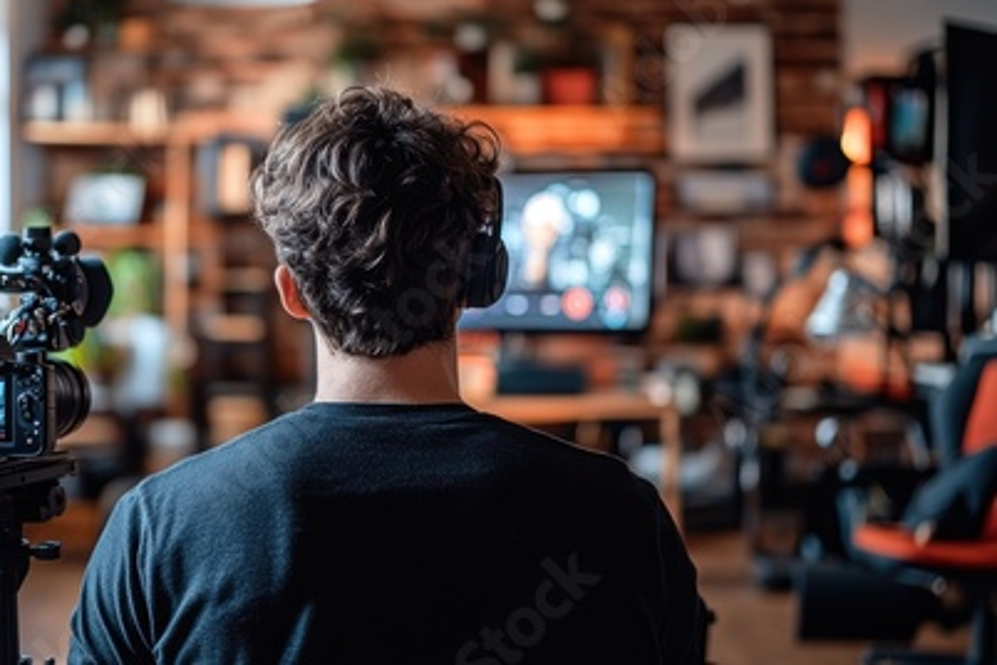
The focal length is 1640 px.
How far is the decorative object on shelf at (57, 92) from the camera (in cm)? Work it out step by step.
Endpoints: (23, 101), (90, 100)
Physical span ≈ 29.9 cm
Span in pixels = √((90 − 23)² + (101 − 100)²) = 67 px
Depth = focal length × physical span ÷ span in pixels = 1640 × 29.9 ÷ 67 = 731.9 cm
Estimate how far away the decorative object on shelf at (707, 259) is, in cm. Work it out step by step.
Endpoints: (667, 255), (738, 255)
Physical span ≈ 32.6 cm
Span in pixels = 738 − 667 = 71 px
Depth = focal length × physical span ÷ span in pixels = 1640 × 32.6 ÷ 71 = 753.0 cm
